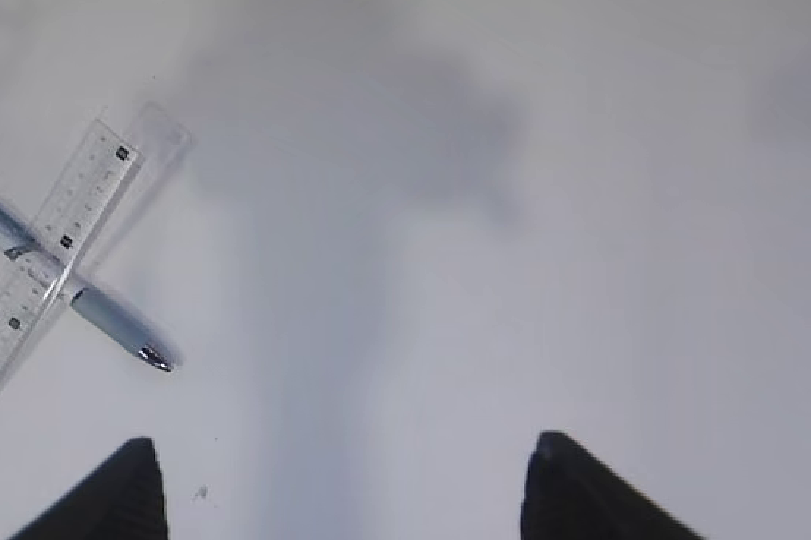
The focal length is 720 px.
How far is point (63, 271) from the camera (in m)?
0.335
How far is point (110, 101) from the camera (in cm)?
33.7
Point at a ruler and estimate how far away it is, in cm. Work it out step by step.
Location: (94, 182)
Opposite edges: (16, 257), (64, 286)
Apparent size = sqrt((64 - 16)^2 + (286 - 257)^2) = 56 px
Physical size ≈ 2.6 cm
Depth = focal length * physical size / apparent size = 720 * 2.6 / 56 = 33.4 cm
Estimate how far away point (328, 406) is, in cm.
33.3
